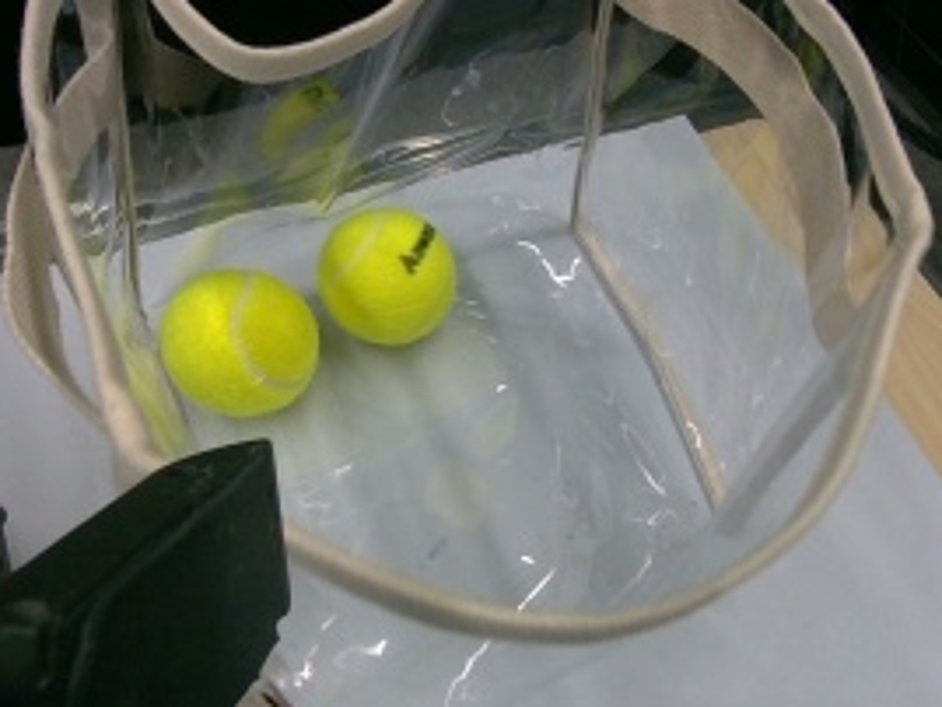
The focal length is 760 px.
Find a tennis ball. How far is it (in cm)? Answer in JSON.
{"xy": [239, 330], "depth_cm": 32.9}
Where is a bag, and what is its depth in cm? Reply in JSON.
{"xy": [558, 463], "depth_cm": 37.8}
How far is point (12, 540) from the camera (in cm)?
32.8
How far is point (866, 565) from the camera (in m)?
0.372
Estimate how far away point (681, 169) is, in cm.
48.4
